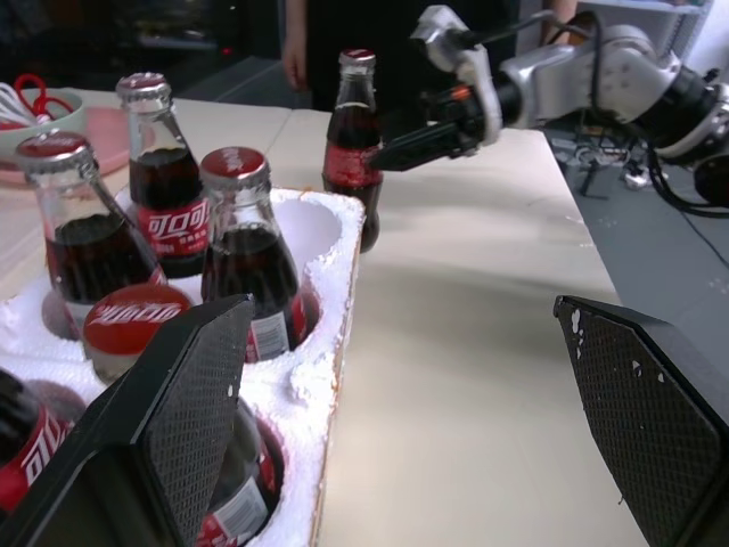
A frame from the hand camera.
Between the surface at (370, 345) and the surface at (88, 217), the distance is 8.1 in.
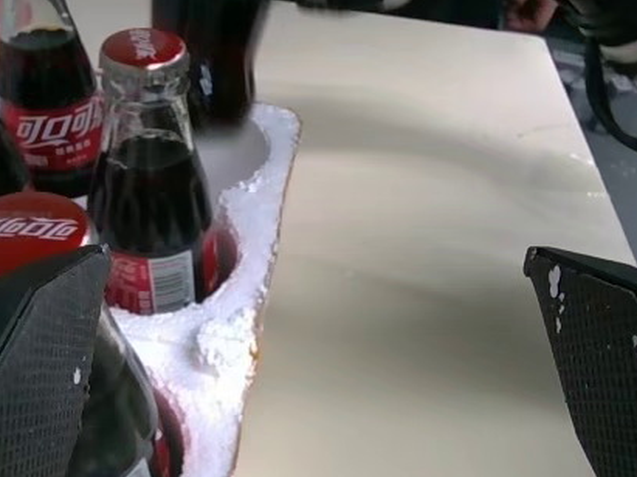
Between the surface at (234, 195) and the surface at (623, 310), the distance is 8.0 in.
